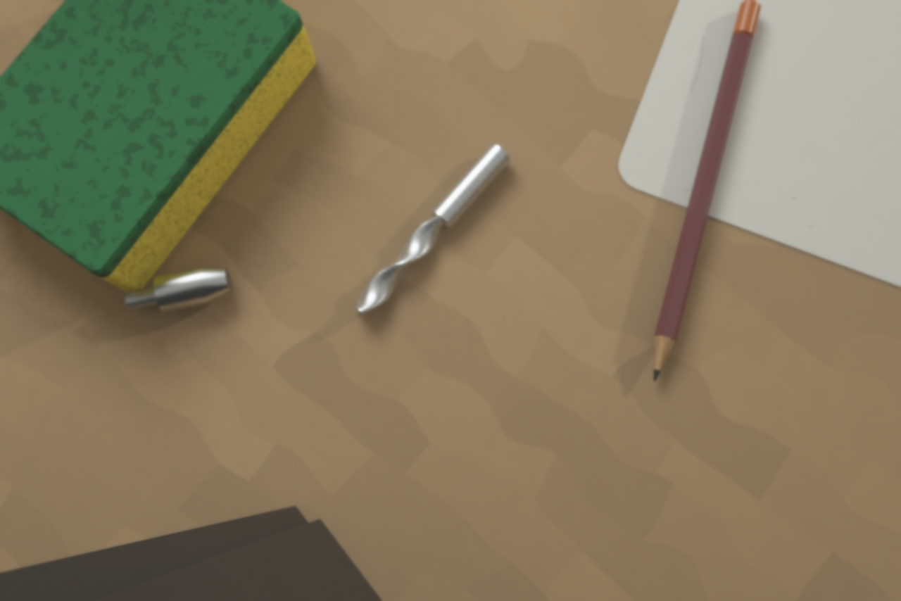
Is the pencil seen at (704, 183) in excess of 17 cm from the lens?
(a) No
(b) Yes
b
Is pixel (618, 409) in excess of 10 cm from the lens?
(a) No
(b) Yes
b
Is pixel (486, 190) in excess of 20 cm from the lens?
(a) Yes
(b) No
a
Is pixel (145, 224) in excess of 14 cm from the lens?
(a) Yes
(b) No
a
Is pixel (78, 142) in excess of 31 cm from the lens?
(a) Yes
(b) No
b
